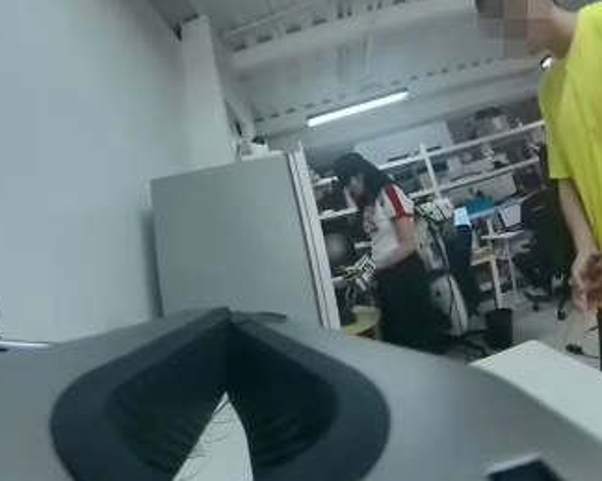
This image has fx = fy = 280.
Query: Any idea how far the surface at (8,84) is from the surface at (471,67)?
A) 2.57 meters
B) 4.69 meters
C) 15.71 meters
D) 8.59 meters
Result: B)
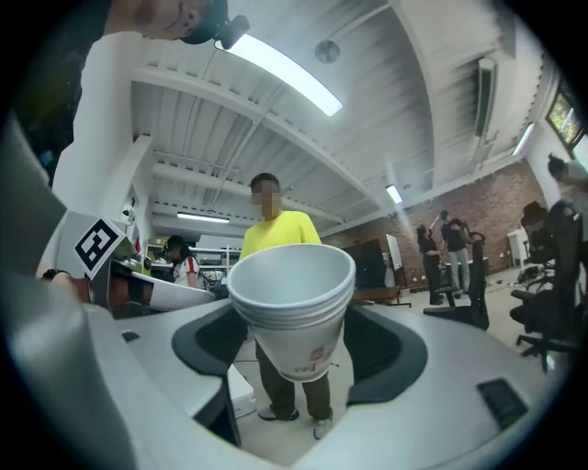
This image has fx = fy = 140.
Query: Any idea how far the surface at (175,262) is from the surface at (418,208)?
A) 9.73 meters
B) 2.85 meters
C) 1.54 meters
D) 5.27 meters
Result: D)
